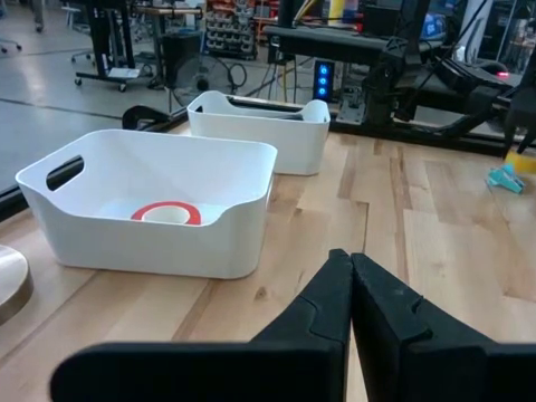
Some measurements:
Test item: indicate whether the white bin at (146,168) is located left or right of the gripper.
left
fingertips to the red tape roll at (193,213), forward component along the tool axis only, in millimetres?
approx. 239 millimetres
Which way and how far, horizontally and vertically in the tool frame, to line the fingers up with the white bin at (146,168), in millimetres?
left 192 millimetres; down 39 millimetres
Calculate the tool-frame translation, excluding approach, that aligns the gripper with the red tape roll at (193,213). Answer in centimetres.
left 13.4 centimetres; down 7.7 centimetres
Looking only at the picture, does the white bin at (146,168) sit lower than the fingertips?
no
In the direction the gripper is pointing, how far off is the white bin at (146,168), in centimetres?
approx. 27.6 centimetres
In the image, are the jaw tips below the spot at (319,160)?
yes
